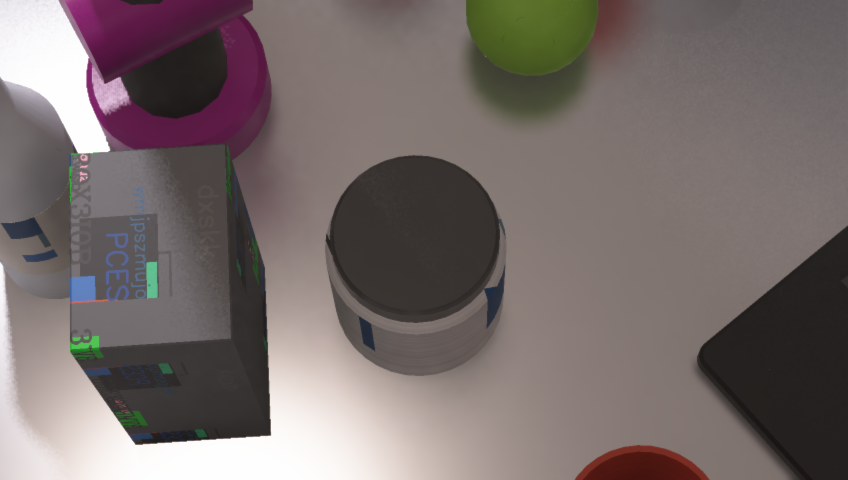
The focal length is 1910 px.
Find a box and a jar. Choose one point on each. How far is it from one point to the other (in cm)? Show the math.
Box: pixel (169, 293), depth ≈ 80.4 cm
Jar: pixel (416, 265), depth ≈ 88.1 cm
Offset across the image ≈ 10.4 cm
Depth offset = 88.1 − 80.4 = 7.7 cm
Straight-line distance = √(offset across the image² + depth offset²) = √(10.4² + 7.7²) = 12.9 cm
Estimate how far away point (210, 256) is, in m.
0.809
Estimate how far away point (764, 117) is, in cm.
100.9
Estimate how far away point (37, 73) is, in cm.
102.6
